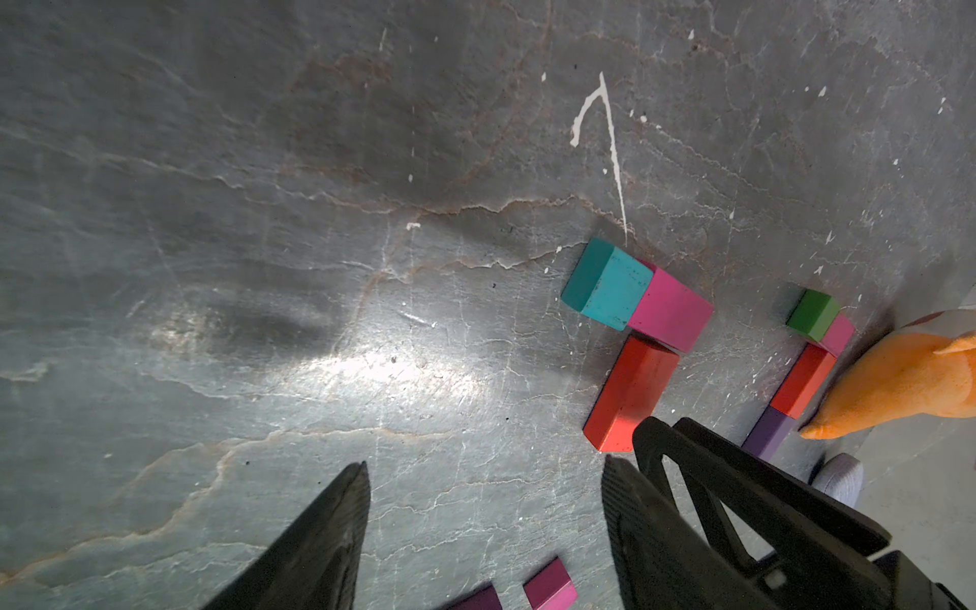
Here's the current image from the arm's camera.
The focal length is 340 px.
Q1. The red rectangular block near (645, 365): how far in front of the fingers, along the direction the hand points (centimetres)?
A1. approx. 7.6 centimetres

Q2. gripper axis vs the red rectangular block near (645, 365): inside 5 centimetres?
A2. nope

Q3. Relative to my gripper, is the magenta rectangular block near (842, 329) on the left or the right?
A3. right

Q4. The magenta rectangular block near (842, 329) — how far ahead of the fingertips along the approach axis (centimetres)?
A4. approx. 17.0 centimetres

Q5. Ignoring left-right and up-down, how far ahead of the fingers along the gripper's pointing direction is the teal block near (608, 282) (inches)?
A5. approx. 2.5 inches

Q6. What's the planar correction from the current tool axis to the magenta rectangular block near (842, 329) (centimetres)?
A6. right by 28.7 centimetres, down by 6.1 centimetres

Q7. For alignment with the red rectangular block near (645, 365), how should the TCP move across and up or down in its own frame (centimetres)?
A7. right by 8.0 centimetres, down by 2.0 centimetres

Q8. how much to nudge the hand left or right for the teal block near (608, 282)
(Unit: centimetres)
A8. right by 5.0 centimetres

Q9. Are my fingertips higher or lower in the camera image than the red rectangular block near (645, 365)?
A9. lower

